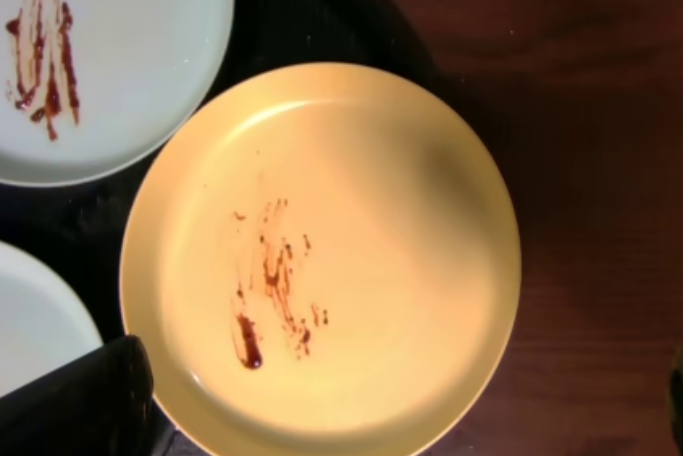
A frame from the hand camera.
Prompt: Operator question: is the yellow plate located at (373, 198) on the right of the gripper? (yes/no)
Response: No

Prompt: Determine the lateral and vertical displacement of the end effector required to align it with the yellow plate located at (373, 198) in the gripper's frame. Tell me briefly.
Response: Shift 1.5 cm left and 3.8 cm down.

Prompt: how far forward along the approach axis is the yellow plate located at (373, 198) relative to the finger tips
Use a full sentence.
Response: Measured along the approach axis, the fingertips are short of the yellow plate located at (373, 198) by 16.2 cm.

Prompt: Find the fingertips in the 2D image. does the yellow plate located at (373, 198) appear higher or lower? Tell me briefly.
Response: In the 2D image, the yellow plate located at (373, 198) appears higher than the fingertips.

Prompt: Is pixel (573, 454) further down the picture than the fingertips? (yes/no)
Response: Yes.

